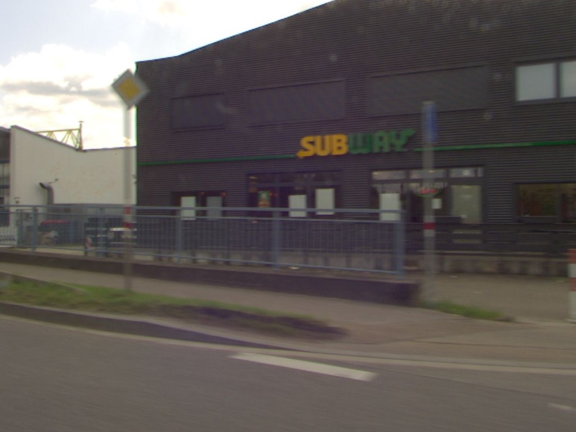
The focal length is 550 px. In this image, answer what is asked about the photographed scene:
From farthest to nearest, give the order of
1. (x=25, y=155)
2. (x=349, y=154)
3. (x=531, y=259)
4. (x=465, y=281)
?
(x=25, y=155) > (x=349, y=154) > (x=531, y=259) > (x=465, y=281)

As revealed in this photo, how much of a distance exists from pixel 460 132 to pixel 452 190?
5.64 feet

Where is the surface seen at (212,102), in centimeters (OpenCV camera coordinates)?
(-281, -405, 2044)

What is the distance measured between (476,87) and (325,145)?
5.01 m

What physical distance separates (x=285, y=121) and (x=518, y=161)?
25.2ft

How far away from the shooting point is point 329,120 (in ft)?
60.9

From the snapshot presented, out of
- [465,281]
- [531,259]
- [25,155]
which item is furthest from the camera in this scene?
[25,155]

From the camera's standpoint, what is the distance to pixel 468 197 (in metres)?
17.0

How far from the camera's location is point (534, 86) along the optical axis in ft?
53.5

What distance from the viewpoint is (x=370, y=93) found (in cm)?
1809

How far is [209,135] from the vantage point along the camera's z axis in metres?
20.4

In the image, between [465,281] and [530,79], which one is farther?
[530,79]

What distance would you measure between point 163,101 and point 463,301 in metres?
14.7

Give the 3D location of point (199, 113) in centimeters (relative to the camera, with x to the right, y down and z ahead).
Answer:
(-336, -371, 2068)

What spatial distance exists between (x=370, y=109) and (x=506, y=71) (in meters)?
4.22

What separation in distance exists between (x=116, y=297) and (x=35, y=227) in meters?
6.87

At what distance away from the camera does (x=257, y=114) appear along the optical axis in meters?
19.7

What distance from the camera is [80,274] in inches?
423

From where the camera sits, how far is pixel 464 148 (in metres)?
16.9

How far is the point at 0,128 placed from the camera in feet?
97.5

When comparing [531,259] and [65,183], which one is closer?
[531,259]

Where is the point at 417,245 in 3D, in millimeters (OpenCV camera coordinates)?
(3395, 745, 14608)

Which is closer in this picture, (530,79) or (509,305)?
(509,305)
